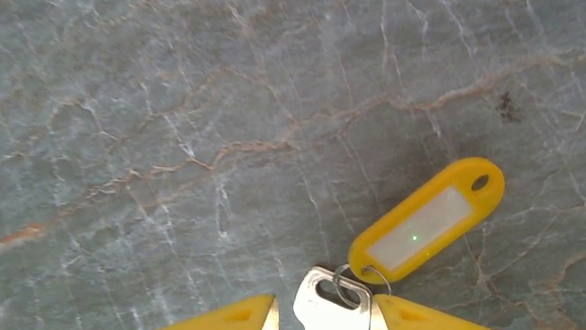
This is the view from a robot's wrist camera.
If the yellow key tag stays put, which way does the small key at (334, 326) go to reach it, right or left?

right

Would the fingertips undershoot the yellow key tag if the gripper advanced 1 centimetre? Write 1 for yes and 0 for no.

1

With the yellow key tag as the fixed target, is the small key moved down or up in the image?

up

